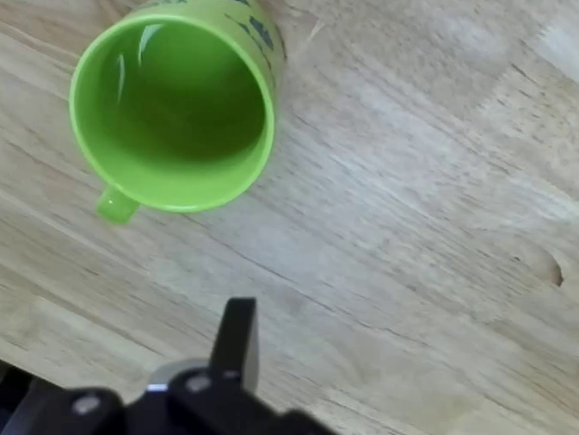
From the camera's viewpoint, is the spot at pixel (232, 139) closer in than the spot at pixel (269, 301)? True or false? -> true
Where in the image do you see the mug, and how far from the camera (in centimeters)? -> (176, 105), 35.4 cm
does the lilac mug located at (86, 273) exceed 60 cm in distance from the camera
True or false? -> not visible
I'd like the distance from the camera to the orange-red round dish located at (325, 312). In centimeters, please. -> orange-red round dish not visible
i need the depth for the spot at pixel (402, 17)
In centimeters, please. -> approx. 33.4 cm
